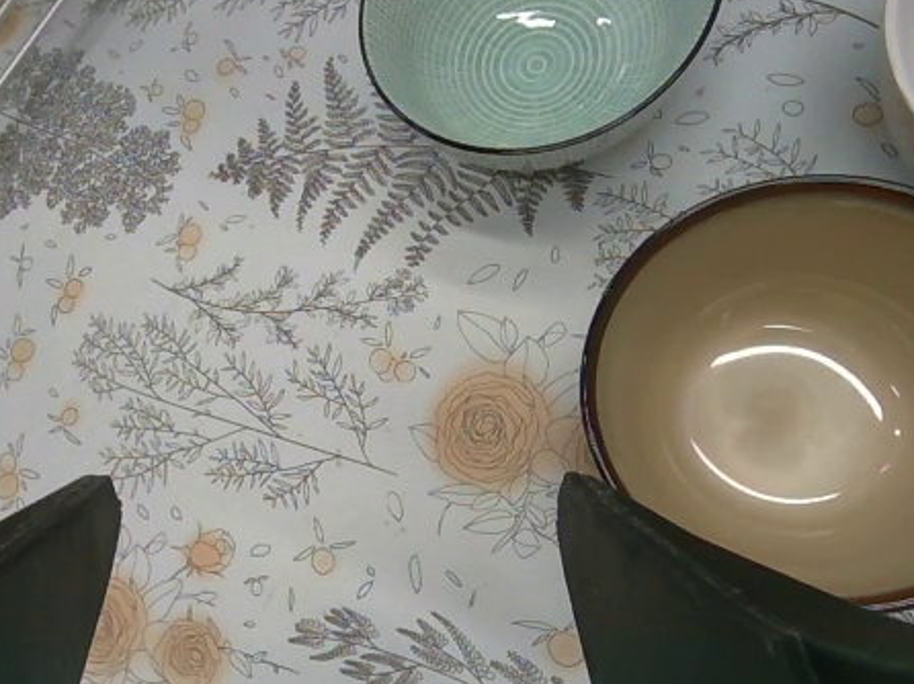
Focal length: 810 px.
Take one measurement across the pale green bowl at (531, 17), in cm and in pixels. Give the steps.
Actual size ≈ 10.7 cm
Edge pixels: (361, 28), (708, 28)
Size in pixels = 708 − 361 = 347 px
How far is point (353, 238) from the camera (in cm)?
31.6
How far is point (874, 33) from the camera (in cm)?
26.7
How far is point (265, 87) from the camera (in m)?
0.346
